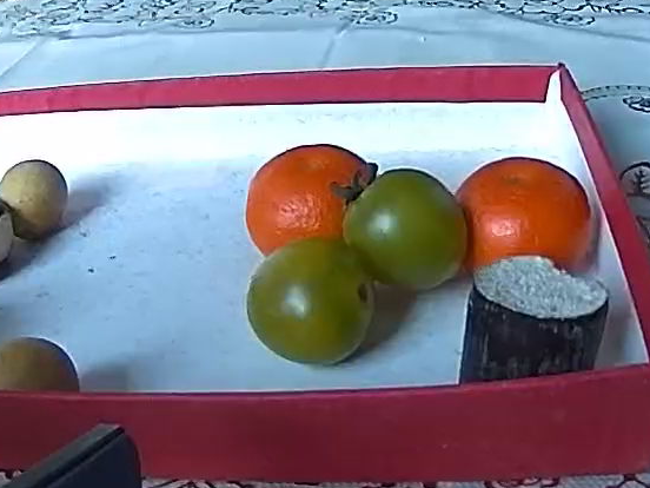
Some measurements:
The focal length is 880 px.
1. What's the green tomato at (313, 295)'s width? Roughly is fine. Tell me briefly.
0.03 m, roughly.
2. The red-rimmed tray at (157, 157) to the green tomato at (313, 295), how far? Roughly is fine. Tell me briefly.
Straight line: 0.16 m.
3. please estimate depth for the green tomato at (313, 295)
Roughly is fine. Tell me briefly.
0.22 m from the camera.
